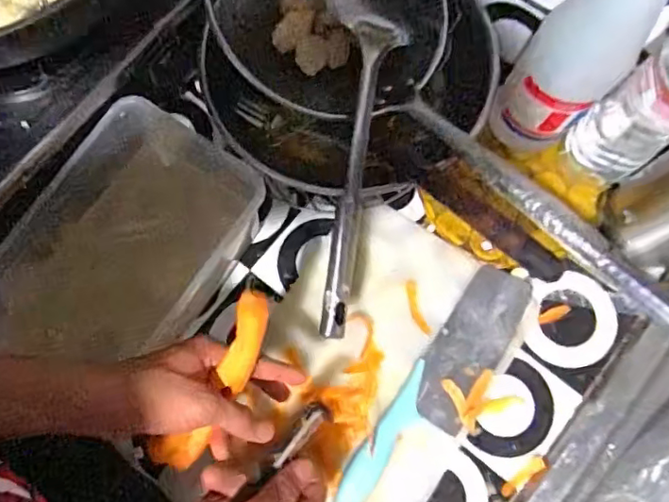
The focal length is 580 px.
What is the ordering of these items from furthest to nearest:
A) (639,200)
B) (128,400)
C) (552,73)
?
(639,200) → (552,73) → (128,400)

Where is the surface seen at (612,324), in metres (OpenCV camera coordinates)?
(0.245, 0.065, 0.528)

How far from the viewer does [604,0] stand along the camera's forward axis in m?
0.391

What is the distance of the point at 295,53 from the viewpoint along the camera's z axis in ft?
1.667

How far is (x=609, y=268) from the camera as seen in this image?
0.404 meters

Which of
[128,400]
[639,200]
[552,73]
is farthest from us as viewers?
[639,200]

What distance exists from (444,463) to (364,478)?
0.070 metres

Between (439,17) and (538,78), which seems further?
(439,17)

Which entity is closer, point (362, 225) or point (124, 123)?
point (124, 123)

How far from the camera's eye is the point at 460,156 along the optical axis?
457 millimetres

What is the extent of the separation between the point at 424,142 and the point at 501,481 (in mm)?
287

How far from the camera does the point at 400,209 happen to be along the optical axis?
0.553m

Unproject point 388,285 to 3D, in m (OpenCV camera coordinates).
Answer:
(0.048, 0.031, 0.529)

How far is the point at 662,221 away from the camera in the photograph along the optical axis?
485mm

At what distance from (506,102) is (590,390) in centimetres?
26.0

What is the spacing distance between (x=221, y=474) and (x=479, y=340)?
252mm

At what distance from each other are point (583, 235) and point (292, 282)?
0.802 feet

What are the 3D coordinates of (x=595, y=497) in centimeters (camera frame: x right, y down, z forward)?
(21.0, 20.0, 48.1)

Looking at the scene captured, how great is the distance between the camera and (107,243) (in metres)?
0.529

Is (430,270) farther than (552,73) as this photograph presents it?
Yes

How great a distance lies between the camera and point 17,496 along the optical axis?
0.989ft

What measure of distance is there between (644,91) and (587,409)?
10.07 inches

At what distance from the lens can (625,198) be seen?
0.512m
